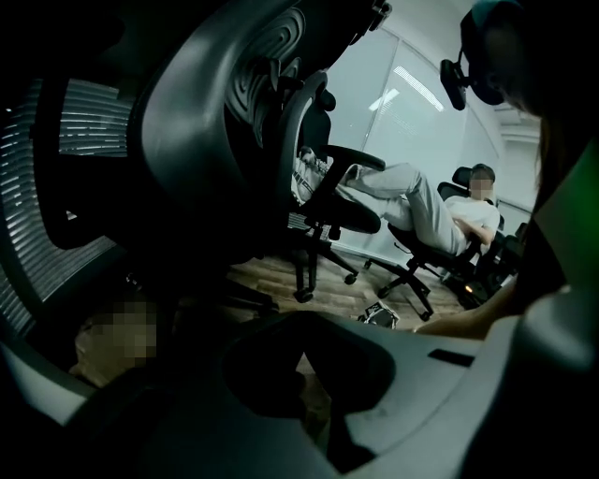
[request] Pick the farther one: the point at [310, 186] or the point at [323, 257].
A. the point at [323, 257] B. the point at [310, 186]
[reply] A
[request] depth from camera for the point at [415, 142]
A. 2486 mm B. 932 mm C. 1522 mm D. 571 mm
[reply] B
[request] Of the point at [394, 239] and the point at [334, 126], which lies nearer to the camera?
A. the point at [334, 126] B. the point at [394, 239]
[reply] A
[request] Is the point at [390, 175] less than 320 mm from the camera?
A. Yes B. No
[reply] B
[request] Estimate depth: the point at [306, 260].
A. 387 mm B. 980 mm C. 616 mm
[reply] B
